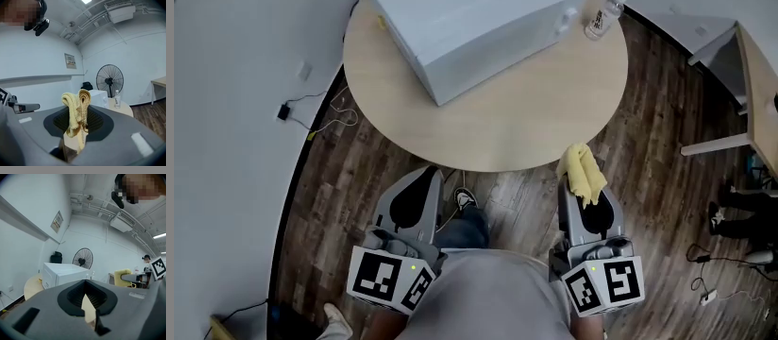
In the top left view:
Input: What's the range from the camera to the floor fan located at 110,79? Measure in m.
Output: 1.118 m
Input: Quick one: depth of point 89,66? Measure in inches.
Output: 76.4 in
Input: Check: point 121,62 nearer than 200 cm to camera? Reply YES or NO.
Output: YES
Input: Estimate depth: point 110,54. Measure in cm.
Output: 140.2 cm
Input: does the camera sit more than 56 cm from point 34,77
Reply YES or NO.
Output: YES
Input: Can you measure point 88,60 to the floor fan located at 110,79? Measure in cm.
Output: 124.2 cm
